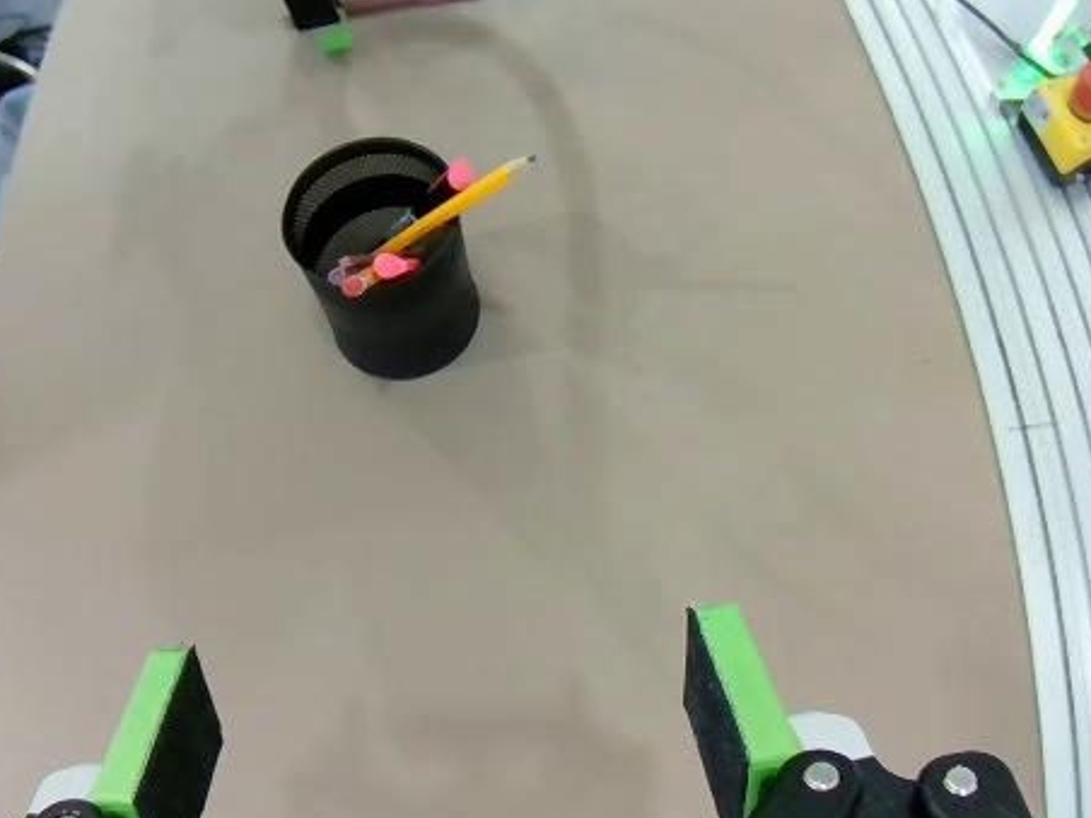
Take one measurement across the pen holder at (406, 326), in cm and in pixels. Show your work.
Real size ≈ 12.4 cm
Edges: (350, 143), (408, 377)
Size in the image = sqrt((408 - 350)^2 + (377 - 143)^2) = 241 px
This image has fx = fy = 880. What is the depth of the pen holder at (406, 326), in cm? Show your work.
Distance from the camera = focal length * real size / size in the image = 880 * 12.4 / 241 = 45.3 cm
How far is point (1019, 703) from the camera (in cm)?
35.3
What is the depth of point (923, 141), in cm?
62.7
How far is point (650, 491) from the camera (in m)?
0.423
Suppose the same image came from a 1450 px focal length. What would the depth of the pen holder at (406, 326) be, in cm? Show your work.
Distance from the camera = focal length * real size / size in the image = 1450 * 12.4 / 241 = 74.6 cm
